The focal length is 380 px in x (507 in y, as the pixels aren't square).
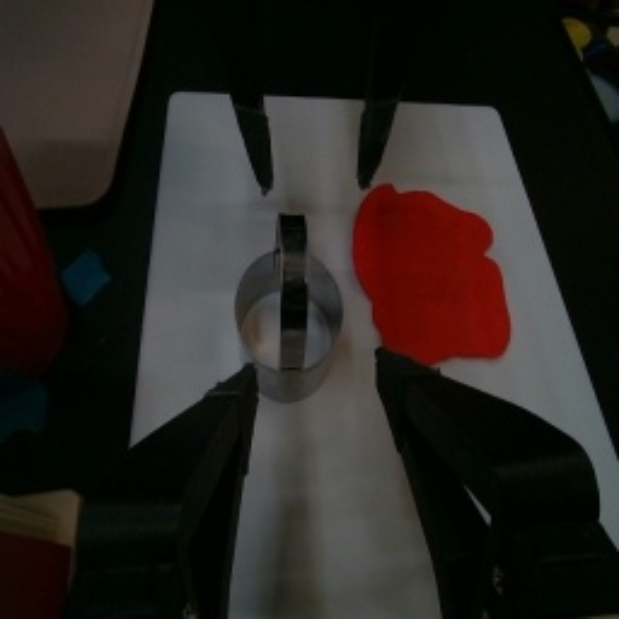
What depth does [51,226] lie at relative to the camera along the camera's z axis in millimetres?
233

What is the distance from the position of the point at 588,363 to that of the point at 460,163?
5.19 inches

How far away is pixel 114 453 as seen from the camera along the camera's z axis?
188mm

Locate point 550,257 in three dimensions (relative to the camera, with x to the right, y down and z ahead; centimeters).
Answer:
(16.3, -2.7, 25.4)

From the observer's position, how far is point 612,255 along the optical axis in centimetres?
25.9

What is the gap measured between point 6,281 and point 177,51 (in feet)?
0.68

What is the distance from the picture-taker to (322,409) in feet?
0.67

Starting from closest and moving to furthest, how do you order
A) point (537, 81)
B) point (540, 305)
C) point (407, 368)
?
point (407, 368), point (540, 305), point (537, 81)

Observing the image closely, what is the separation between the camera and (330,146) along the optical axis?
0.28 metres

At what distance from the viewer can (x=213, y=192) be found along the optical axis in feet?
0.82

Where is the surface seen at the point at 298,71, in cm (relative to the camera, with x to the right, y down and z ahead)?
(-0.9, -14.5, 30.4)

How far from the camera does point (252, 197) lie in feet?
0.83

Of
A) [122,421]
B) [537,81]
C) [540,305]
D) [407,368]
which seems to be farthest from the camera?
[537,81]

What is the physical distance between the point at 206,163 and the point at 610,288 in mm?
279

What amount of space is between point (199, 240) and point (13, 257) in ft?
0.32

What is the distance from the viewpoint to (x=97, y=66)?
0.29 meters

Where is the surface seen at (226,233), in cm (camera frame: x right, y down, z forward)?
(-5.3, -3.6, 24.0)

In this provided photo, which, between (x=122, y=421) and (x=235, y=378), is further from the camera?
(x=122, y=421)

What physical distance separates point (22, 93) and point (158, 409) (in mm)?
217

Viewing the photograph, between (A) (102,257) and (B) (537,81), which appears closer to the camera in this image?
(A) (102,257)

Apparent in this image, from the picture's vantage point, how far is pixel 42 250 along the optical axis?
17.7 cm

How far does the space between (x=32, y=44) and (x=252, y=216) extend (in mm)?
214
